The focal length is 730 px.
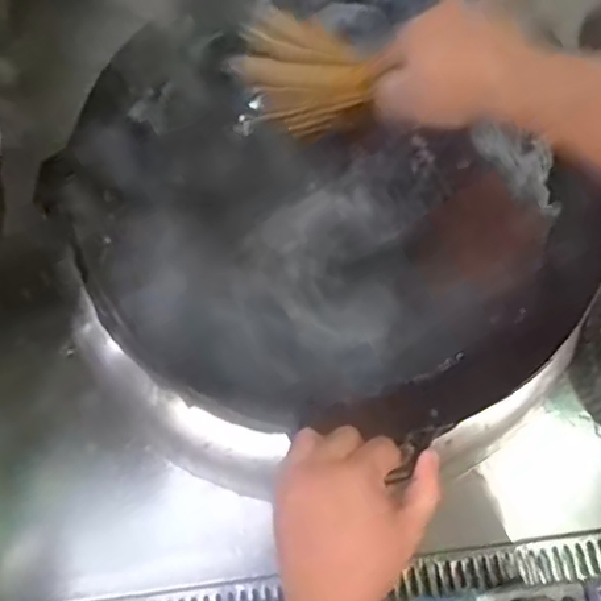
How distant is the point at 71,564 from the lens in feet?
2.288

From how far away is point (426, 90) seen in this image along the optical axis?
539mm

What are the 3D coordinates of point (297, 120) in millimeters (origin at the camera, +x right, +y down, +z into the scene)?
(-2, -172, 717)

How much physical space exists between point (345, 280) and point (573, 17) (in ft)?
1.570

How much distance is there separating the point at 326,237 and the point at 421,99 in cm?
18.0

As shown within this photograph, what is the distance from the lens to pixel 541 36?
2.956 ft

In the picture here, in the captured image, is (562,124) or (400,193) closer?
(562,124)

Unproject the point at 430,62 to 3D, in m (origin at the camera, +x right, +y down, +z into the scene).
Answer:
(0.093, -0.168, 0.527)

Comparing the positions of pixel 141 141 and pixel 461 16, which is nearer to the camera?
pixel 461 16

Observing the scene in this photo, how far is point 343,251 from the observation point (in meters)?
0.679

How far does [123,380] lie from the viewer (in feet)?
2.199

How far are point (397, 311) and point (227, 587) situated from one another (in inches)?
11.76

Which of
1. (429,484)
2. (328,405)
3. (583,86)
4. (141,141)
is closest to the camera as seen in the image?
(583,86)

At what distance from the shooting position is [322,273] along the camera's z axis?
0.669 metres

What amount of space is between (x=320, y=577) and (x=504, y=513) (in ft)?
1.686

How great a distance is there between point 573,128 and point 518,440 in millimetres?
546

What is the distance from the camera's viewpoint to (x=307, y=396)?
567 mm

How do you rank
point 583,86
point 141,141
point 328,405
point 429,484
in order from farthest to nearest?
1. point 141,141
2. point 328,405
3. point 429,484
4. point 583,86

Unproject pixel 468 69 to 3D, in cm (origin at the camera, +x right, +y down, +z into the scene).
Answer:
(11.4, -15.6, 50.0)

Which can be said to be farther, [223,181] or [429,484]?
[223,181]

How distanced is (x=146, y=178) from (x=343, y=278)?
0.618 ft

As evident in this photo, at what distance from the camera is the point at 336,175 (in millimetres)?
734

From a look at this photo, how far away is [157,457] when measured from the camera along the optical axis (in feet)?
2.357
